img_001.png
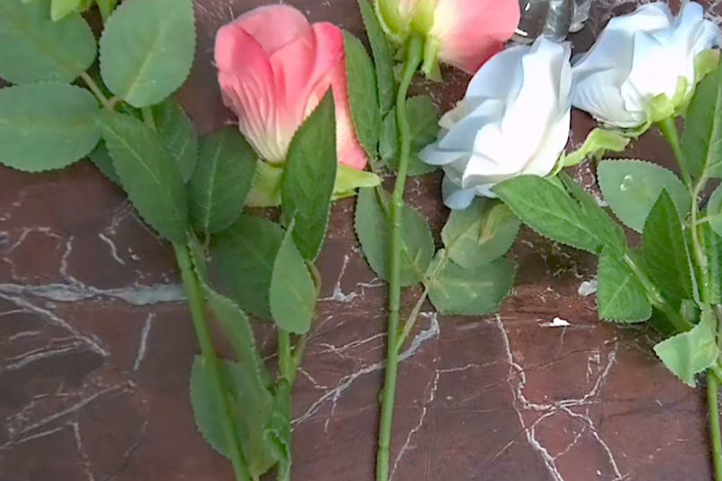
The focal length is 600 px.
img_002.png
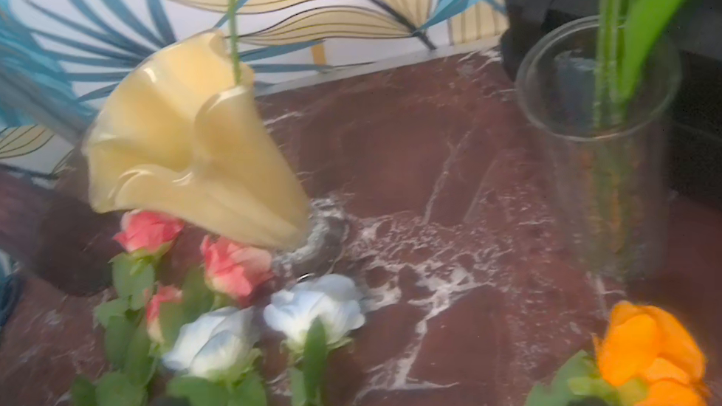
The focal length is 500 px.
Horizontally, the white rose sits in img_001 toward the right.
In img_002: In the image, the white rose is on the left.
